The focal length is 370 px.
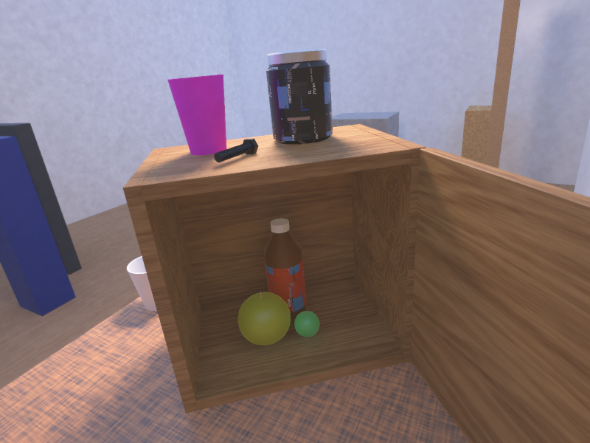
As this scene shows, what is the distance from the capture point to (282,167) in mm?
395

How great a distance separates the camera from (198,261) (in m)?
0.641

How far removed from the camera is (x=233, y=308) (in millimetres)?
670

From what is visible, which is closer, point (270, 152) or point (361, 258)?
point (270, 152)

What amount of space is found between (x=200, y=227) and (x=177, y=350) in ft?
0.734

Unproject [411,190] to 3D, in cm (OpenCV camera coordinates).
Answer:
(13.8, -3.7, 43.6)

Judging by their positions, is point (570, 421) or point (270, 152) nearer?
point (570, 421)

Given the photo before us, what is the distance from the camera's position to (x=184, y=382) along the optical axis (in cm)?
47.2

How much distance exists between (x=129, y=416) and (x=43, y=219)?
187.3 cm

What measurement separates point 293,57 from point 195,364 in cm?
43.5

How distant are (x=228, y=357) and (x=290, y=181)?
294 mm

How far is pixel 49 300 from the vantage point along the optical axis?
6.701 ft

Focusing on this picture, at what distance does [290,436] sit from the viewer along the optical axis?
0.447 meters

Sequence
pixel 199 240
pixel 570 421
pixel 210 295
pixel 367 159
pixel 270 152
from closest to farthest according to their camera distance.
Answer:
pixel 570 421, pixel 367 159, pixel 270 152, pixel 199 240, pixel 210 295

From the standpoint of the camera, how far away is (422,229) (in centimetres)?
44.2

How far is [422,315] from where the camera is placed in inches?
18.83

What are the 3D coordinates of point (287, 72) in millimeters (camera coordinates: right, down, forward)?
(-9, -186, 460)
